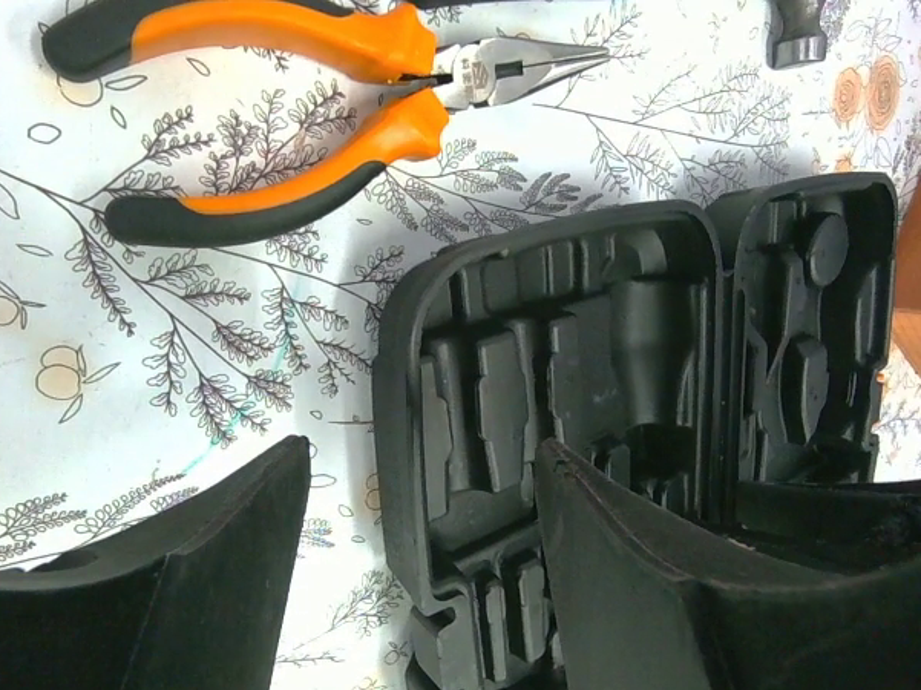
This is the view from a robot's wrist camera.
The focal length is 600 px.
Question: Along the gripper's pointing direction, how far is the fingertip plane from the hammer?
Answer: 0.195 m.

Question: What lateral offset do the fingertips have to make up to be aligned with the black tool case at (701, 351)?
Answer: Right: 0.110 m.

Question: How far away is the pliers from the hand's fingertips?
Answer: 0.104 m.

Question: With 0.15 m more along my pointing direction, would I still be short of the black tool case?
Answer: No.

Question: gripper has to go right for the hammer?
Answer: Yes.

